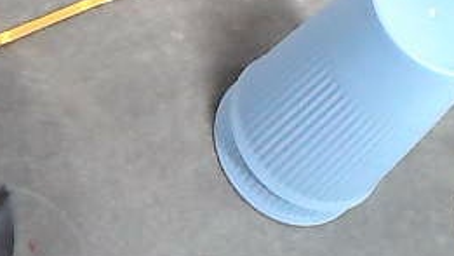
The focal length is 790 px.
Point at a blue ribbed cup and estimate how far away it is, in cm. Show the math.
Pixel: (320, 115)
Edge pixels: (294, 31), (414, 144)
Size in pixels = sqrt((414 - 294)**2 + (144 - 31)**2) = 165 px
Actual size ~ 6.8 cm
Distance = focal length * actual size / size in pixels = 790 * 6.8 / 165 = 32.6 cm
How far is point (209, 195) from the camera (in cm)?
37.1
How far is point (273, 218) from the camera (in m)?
0.376
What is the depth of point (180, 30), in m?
0.413
